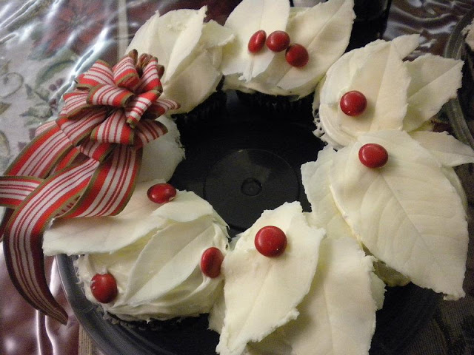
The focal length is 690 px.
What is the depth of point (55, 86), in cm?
47.8
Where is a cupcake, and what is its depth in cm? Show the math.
Pixel: (147, 256)
Edges: (44, 253), (222, 257)
Size in pixels = √((222 − 44)² + (257 − 253)²) = 178 px
Actual size ≈ 7.6 cm
Depth = focal length × actual size / size in pixels = 690 × 7.6 / 178 = 29.5 cm
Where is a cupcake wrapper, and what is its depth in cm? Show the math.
Pixel: (279, 106)
Edges: (238, 97), (311, 112)
Size in pixels = √((311 − 238)² + (112 − 97)²) = 75 px
Actual size ≈ 4.0 cm
Depth = focal length × actual size / size in pixels = 690 × 4.0 / 75 = 36.8 cm
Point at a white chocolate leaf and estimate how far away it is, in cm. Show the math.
Pixel: (121, 223)
Edges: (43, 245), (206, 201)
Size in pixels = √((206 − 43)² + (245 − 201)²) = 169 px
Actual size ≈ 7.3 cm
Depth = focal length × actual size / size in pixels = 690 × 7.3 / 169 = 29.8 cm
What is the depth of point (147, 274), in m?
0.285
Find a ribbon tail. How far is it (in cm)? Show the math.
Pixel: (33, 231)
Edges: (24, 296), (63, 169)
Size in pixels = √((63 − 24)² + (296 − 169)²) = 133 px
Actual size ≈ 5.8 cm
Depth = focal length × actual size / size in pixels = 690 × 5.8 / 133 = 30.1 cm
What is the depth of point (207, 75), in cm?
35.0
